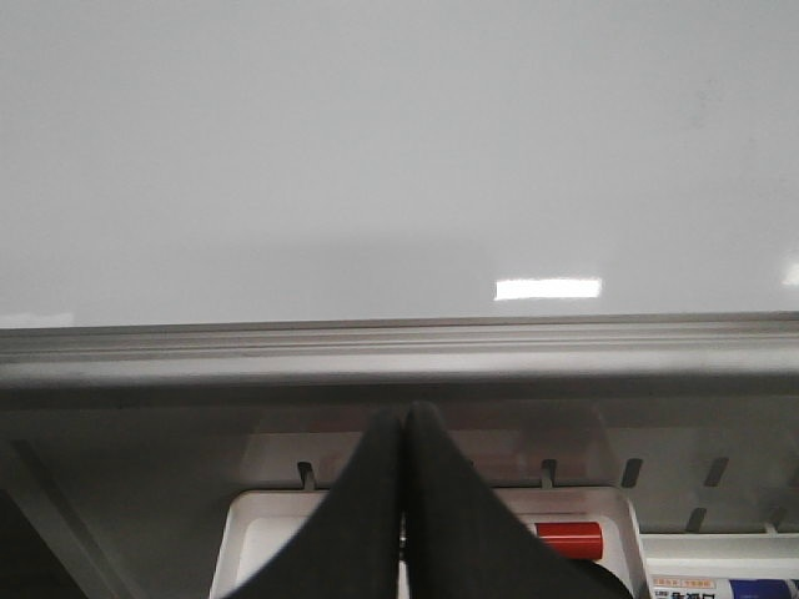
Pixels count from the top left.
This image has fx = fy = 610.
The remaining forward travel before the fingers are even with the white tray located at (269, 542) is 5.6 inches.
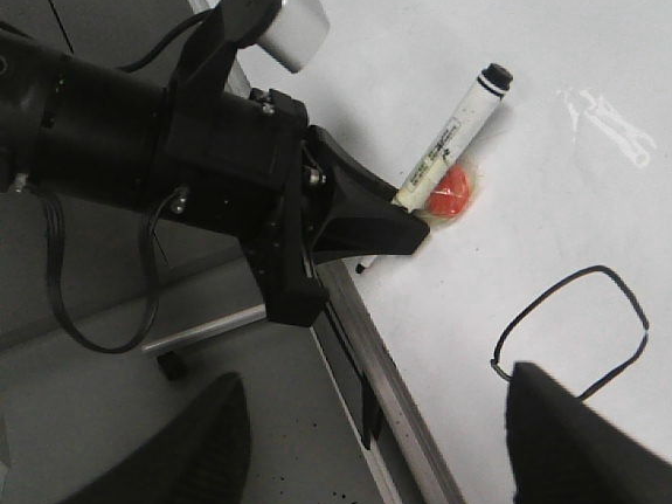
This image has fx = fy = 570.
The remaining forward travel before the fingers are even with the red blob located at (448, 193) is 7.2 inches.
